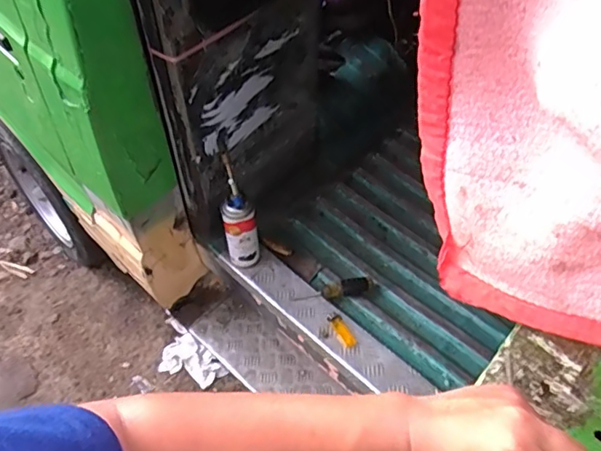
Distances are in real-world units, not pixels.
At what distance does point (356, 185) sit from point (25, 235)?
111.6 centimetres

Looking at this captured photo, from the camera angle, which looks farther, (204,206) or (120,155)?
(204,206)

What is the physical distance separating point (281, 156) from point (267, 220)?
14.9cm

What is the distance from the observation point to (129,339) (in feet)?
4.987

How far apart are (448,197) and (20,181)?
1.531m

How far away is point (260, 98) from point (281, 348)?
593 mm

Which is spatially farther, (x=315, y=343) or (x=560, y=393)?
(x=315, y=343)

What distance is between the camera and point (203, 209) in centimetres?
111.0

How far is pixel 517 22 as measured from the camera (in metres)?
0.364

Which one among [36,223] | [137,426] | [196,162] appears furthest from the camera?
[36,223]

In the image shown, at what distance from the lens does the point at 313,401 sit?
394mm

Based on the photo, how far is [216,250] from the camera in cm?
115.6

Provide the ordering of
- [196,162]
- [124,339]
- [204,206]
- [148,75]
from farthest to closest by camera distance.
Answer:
[124,339]
[204,206]
[196,162]
[148,75]

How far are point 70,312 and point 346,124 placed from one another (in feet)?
3.150

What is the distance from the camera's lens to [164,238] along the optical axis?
1.119 meters

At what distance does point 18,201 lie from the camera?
1781 millimetres

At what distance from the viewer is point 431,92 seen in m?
0.412

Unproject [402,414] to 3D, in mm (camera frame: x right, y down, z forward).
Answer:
(72, 134, 378)

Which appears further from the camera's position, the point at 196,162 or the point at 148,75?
the point at 196,162

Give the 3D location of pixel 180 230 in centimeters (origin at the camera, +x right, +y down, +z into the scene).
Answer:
(-25.8, 1.2, 114.8)

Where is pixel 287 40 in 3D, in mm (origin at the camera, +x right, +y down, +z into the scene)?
(-24, -355, 1022)

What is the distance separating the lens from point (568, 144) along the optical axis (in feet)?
1.196

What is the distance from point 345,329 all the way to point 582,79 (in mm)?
806
